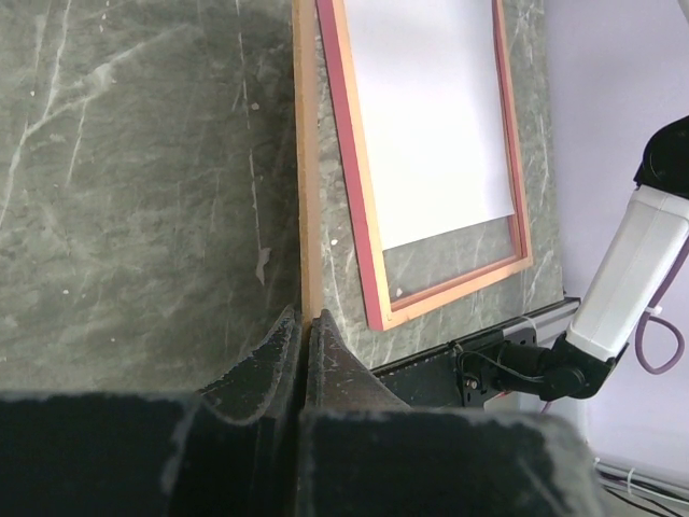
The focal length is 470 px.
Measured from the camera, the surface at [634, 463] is 800 mm away.
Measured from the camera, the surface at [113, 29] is 317 mm away.
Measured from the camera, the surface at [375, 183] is 492 mm away.
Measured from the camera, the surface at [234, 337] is 375 mm away.
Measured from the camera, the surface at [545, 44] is 785 mm away.
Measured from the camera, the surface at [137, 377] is 322 mm away.
